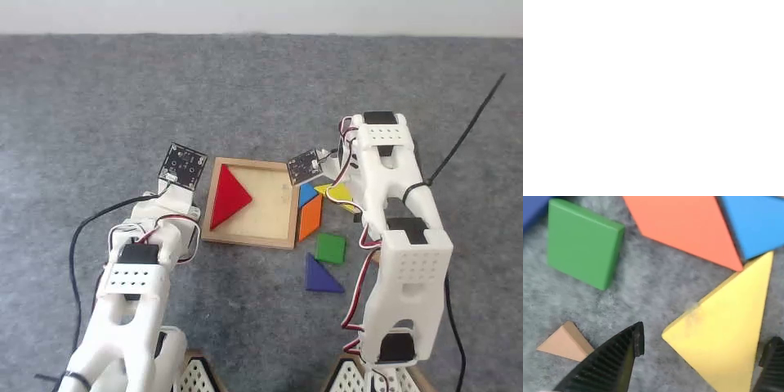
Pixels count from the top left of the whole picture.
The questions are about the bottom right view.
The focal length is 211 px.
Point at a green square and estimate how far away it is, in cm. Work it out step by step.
Position in the image: (582, 241)
Edge pixels: (566, 273), (593, 211)
Size in pixels = sqrt((593 - 566)^2 + (273 - 211)^2) = 68 px
Physical size: about 3.6 cm
Distance from the camera = focal length * physical size / size in pixels = 211 * 3.6 / 68 = 11.2 cm
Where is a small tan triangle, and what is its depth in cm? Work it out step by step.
Position in the image: (566, 343)
Edge pixels: (552, 333), (576, 361)
Size in pixels = sqrt((576 - 552)^2 + (361 - 333)^2) = 37 px
Physical size: about 2.4 cm
Distance from the camera = focal length * physical size / size in pixels = 211 * 2.4 / 37 = 13.7 cm
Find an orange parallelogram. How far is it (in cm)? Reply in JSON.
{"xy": [678, 221], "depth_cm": 9.3}
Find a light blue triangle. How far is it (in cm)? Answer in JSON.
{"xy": [758, 221], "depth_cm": 8.6}
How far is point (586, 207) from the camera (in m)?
0.108
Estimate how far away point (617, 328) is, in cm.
13.6
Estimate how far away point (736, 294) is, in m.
0.102
